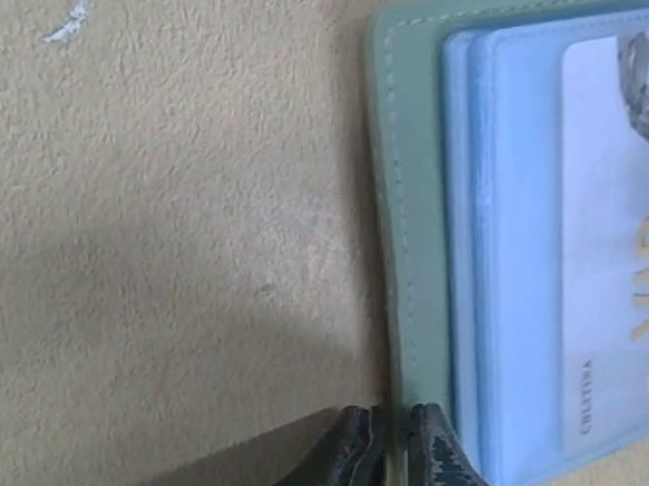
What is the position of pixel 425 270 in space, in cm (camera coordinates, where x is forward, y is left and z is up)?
(14.3, -1.8, -0.5)

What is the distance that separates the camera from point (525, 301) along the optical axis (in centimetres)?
14.7

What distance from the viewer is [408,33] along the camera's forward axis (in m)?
0.134

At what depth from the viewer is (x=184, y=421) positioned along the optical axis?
0.136 meters

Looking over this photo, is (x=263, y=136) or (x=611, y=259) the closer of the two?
(x=263, y=136)

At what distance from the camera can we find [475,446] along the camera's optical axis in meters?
0.155

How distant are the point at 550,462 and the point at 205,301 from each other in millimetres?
79

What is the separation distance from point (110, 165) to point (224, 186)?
0.017 metres

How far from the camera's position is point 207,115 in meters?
0.125

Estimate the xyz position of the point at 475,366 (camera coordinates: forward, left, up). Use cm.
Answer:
(15.0, -2.8, -2.3)

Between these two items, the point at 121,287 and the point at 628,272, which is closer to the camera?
the point at 121,287

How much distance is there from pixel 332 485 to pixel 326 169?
0.179ft

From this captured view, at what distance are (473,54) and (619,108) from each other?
0.031 meters

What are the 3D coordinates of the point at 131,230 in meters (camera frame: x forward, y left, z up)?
(0.125, 0.027, 0.002)

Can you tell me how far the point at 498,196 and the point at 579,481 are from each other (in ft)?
0.274

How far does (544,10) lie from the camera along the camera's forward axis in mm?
145

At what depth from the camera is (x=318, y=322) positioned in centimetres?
14.2

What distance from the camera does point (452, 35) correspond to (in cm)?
13.5

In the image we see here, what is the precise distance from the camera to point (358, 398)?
0.150 m

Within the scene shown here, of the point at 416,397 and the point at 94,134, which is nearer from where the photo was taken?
the point at 94,134

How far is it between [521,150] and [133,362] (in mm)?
72
